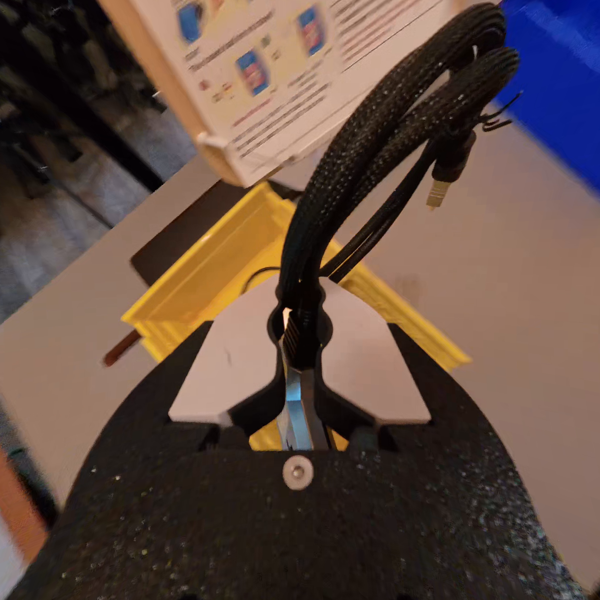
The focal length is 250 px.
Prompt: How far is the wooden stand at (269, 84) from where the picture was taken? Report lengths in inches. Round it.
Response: 9

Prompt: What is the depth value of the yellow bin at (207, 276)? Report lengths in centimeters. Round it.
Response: 32

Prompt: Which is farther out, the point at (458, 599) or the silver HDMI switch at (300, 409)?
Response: silver HDMI switch at (300, 409)

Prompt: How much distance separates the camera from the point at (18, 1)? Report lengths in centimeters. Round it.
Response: 100

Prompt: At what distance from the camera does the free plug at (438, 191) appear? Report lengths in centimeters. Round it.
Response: 13

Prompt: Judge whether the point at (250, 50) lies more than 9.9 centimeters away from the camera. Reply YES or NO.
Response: YES

